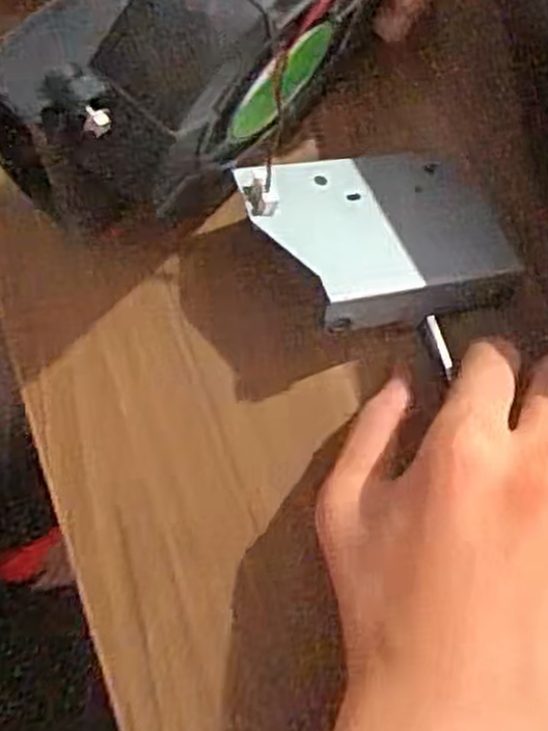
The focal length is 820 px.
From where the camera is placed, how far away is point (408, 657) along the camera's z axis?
23.6cm

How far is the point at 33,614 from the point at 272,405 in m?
0.291

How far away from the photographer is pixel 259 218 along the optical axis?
11.41 inches

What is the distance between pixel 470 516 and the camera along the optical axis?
23.2 centimetres

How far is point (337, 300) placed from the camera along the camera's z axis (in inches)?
10.98

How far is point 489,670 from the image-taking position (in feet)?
0.751

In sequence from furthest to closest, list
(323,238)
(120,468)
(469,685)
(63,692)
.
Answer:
(63,692) > (120,468) > (323,238) > (469,685)

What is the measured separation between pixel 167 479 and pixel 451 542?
0.401ft

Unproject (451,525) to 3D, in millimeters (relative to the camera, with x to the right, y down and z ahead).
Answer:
(50, 43, 233)

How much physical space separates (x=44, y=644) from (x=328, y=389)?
314 millimetres

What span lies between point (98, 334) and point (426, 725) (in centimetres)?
18.0

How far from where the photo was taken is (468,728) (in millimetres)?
229

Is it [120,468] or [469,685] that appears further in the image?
[120,468]

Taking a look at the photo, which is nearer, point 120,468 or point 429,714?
point 429,714

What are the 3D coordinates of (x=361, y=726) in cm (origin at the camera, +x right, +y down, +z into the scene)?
(2.6, 9.8, 24.6)

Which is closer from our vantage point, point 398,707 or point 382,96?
point 398,707

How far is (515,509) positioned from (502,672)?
0.136ft

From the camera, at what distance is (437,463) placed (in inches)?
9.36

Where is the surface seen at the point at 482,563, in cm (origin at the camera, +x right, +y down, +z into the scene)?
(5.7, 5.3, 23.1)

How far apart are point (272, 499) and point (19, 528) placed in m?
0.280

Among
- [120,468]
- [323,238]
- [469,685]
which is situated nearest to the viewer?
[469,685]

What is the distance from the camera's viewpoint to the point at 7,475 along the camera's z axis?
0.547 meters

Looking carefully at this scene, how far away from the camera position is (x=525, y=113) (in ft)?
1.035
